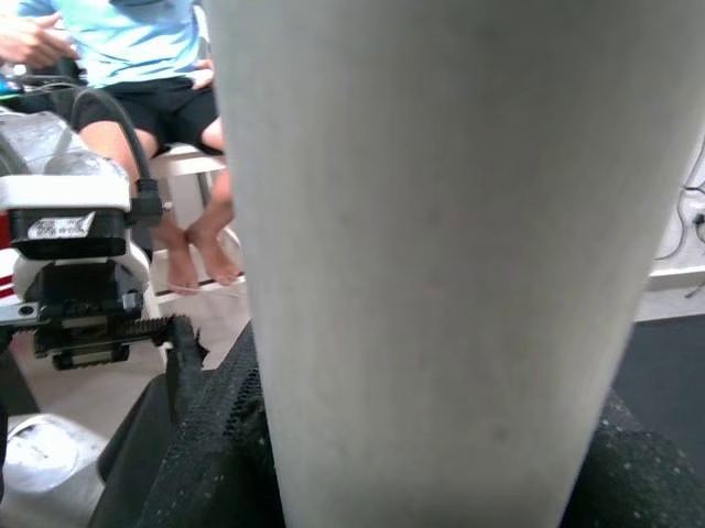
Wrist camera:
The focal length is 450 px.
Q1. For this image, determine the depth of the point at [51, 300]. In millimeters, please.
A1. 219 millimeters

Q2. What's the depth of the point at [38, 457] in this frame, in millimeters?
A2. 344 millimeters

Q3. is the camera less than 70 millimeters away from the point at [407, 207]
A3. yes

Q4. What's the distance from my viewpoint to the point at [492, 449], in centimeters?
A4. 6.0 centimeters

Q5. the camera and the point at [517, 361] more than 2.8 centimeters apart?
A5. yes

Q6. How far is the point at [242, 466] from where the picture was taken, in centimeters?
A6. 6.1 centimeters

